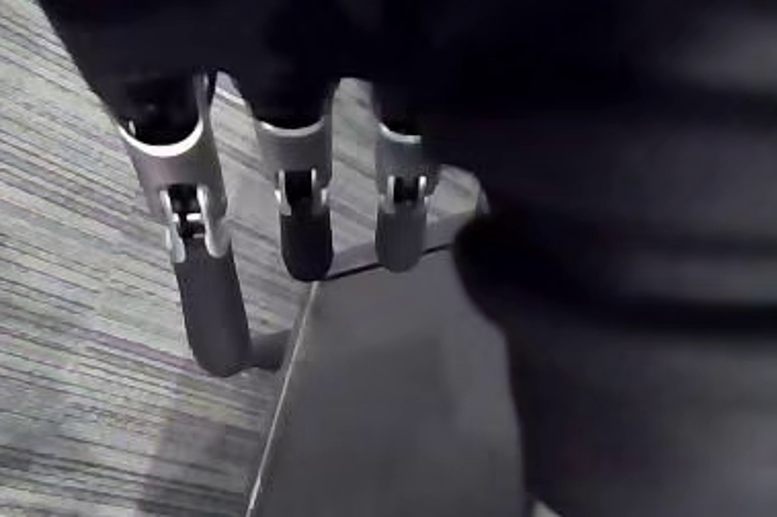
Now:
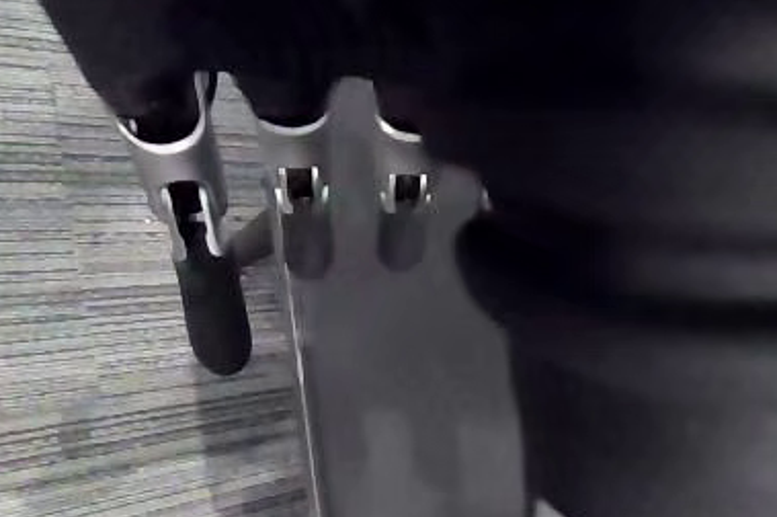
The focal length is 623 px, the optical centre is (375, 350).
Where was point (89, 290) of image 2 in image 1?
[97, 332]
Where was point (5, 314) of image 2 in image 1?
[6, 324]
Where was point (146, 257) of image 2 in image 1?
[162, 319]
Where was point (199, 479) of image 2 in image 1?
out of view
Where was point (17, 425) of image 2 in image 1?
out of view
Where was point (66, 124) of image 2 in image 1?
hidden
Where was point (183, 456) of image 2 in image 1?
out of view
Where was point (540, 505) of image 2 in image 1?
on the gripper
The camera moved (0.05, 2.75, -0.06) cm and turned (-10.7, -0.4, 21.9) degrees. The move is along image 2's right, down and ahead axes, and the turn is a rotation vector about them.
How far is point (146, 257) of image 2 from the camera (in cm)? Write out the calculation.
Match in image 1: (162, 319)
Lens distortion: small
Without the rotation = (162, 319) rotated by (10.7, 0.4, -21.9) degrees = (145, 286)
Shift in y = 286 - 257 = 29 px
Pixels from centre = 286 - 350 = -64 px
Depth = (focal length × move down - pixels from centre × move ahead) / shift = (623 × 2.75 - (-64) × (-0.06)) / 29 = (1713.25 - 3.84) / 29 = 1709.41 / 29 = 58.9 cm
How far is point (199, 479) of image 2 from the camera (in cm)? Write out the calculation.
Match in image 1: out of view, so can't triangulate
Depth by eye ≈ 61.5 cm
